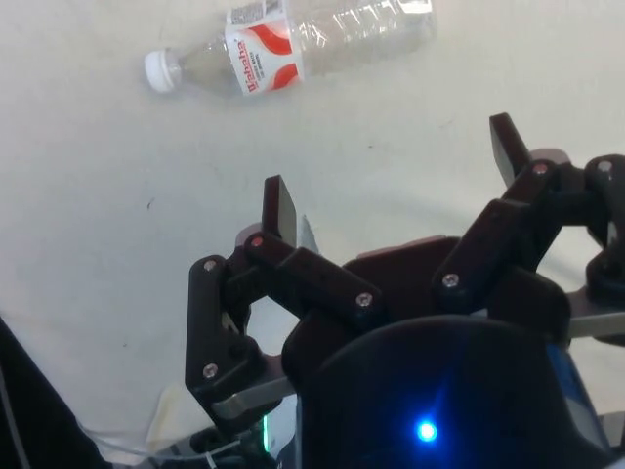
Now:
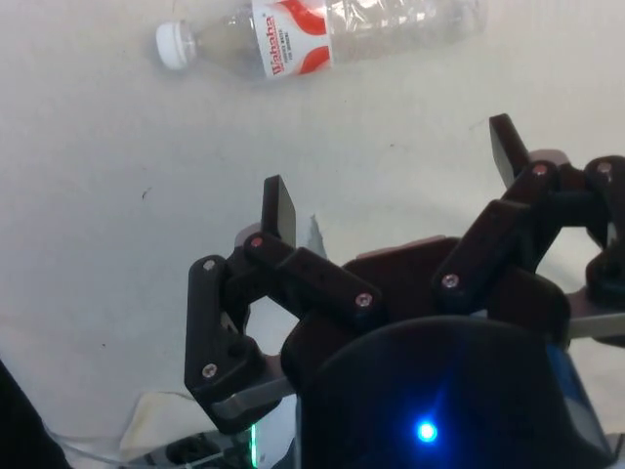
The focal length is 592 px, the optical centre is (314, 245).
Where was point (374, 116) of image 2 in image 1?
[351, 121]
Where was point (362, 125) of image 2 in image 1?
[341, 130]
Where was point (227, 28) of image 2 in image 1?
[205, 54]
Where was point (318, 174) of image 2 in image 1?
[305, 177]
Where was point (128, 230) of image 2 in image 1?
[137, 238]
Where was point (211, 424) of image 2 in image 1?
hidden
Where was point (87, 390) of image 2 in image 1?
[113, 387]
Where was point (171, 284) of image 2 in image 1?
[180, 286]
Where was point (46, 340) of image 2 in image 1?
[72, 342]
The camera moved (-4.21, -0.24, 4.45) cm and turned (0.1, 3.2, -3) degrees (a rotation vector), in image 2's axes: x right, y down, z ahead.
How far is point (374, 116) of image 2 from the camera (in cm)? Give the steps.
Same point in image 1: (351, 121)
Lens distortion: small
Corrected for the turn = (351, 121) rotated by (-0.1, -3.2, 3) degrees = (324, 124)
Shift in x = 324 - 374 = -50 px
Pixels from centre = 324 - 314 = 10 px
Depth = (focal length * move right - pixels from centre * move ahead) / shift = (592 * (-4.21) - 10 * 4.45) / (-50) = (-2492.32 - 44.5) / (-50) = -2536.82 / (-50) = 50.7 cm
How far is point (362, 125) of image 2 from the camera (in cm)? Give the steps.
Same point in image 1: (341, 130)
Lens distortion: small
Corrected for the turn = (341, 130) rotated by (-0.1, -3.2, 3) degrees = (314, 132)
Shift in x = 314 - 362 = -48 px
Pixels from centre = 314 - 314 = 0 px
Depth = (focal length * move right - pixels from centre * move ahead) / shift = (592 * (-4.21) - 0 * 4.45) / (-48) = (-2492.32 - 0) / (-48) = -2492.32 / (-48) = 51.9 cm
